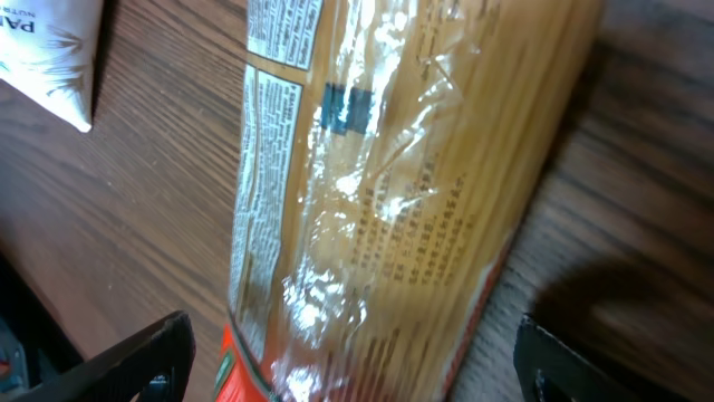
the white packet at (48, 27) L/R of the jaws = left
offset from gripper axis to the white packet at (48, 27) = 13 centimetres to the left, 7 centimetres up
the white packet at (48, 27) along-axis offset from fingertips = 10 centimetres
